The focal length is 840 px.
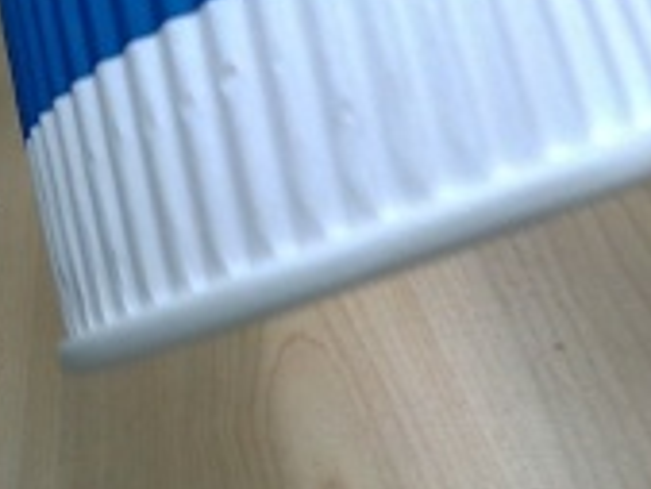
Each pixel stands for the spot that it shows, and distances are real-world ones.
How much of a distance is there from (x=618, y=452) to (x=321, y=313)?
81 millimetres

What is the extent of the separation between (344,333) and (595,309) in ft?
0.220

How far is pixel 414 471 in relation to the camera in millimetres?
206

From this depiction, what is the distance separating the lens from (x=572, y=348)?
22.4cm

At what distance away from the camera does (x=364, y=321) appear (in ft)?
0.769

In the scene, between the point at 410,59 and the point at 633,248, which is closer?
the point at 410,59

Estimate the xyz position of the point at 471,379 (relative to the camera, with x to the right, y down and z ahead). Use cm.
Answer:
(3.7, 3.4, 22.0)

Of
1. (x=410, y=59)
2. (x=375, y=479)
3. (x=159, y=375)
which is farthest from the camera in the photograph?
(x=159, y=375)

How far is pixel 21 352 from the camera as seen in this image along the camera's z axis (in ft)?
0.773

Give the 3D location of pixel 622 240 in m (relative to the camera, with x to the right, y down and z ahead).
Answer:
(0.084, -0.002, 0.246)

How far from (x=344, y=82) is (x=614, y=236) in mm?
200

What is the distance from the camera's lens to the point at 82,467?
0.211 m

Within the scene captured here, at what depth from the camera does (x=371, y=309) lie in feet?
0.776

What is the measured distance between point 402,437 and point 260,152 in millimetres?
158

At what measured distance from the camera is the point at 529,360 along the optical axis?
0.223 metres

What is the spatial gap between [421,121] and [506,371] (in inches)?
6.58

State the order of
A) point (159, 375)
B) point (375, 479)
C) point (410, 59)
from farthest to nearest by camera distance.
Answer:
point (159, 375) > point (375, 479) > point (410, 59)

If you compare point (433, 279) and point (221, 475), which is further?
point (433, 279)

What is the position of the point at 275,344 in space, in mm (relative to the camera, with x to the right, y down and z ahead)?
(-14, 27, 231)

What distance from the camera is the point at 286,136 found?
0.065m

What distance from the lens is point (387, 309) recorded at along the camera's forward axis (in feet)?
0.775

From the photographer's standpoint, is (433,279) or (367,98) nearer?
(367,98)

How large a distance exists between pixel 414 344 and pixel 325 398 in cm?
2.8
